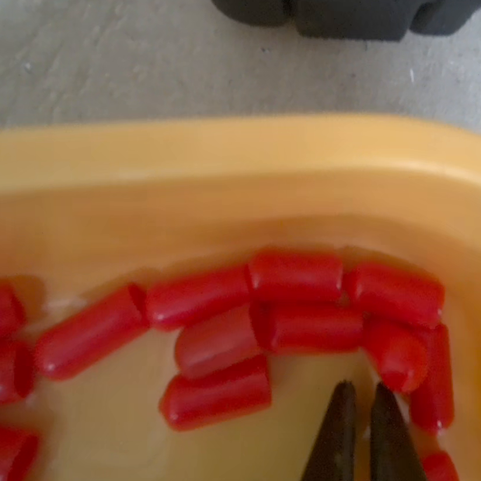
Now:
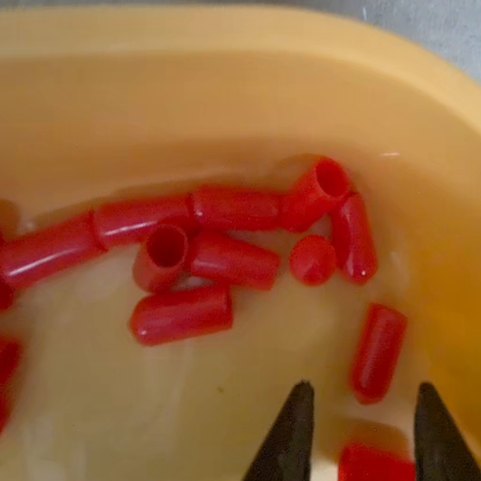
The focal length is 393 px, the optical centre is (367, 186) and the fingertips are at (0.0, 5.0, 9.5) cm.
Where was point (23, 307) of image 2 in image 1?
[44, 390]
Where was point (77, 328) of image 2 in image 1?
[103, 411]
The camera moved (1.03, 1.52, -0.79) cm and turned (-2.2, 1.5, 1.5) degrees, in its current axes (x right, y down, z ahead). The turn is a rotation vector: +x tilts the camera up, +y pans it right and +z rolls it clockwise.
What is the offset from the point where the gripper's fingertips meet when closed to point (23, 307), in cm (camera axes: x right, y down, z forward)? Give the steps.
Match in image 1: (44, 390)
Lens distortion: small
With the camera's turn undone = (44, 390) rotated by (2.2, -1.5, -1.5) degrees = (38, 384)
Disparity in y = 384 - 307 = 77 px
Pixels from centre = 384 - 186 = 198 px
Depth = (focal length * move down - pixels from centre * move ahead) / disparity = (393 * 1.52 - 198 * (-0.79)) / 77 = (597.36 - (-156.42)) / 77 = 753.78 / 77 = 9.8 cm
Right of the camera: about -8.6 cm
Down from the camera: about 2.8 cm
From the fingertips = (right, down, depth) - fingertips = (-8.6, 2.8, 9.8) - (0.0, 5.0, 9.5) = (-8.6, -2.2, 0.3) cm
Between the fingers? no
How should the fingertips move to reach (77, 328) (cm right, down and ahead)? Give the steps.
Match in image 1: (103, 411)
Lens distortion: small
With the camera's turn undone = (103, 411) rotated by (2.2, -1.5, -1.5) degrees = (100, 402)
Disparity in y = 402 - 328 = 74 px
Pixels from centre = 402 - 186 = 216 px
Depth = (focal length * move down - pixels from centre * move ahead) / disparity = (393 * 1.52 - 216 * (-0.79)) / 74 = (597.36 - (-170.64)) / 74 = 768 / 74 = 10.4 cm
Right of the camera: about -7.7 cm
Down from the camera: about 3.5 cm
From the fingertips = (right, down, depth) - fingertips = (-7.7, 3.5, 10.4) - (0.0, 5.0, 9.5) = (-7.7, -1.5, 0.9) cm
Between the fingers? no
